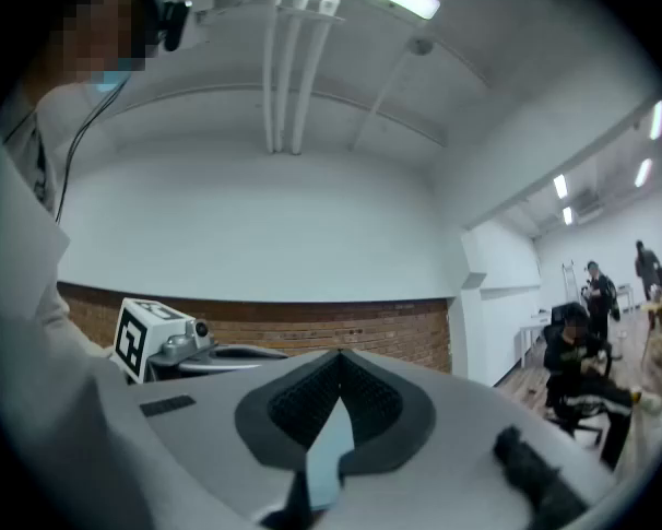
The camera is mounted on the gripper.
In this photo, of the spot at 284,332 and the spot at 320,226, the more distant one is the spot at 320,226.
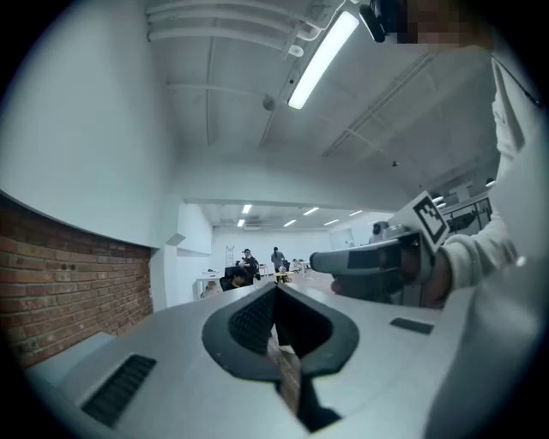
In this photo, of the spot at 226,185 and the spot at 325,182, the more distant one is the spot at 325,182.
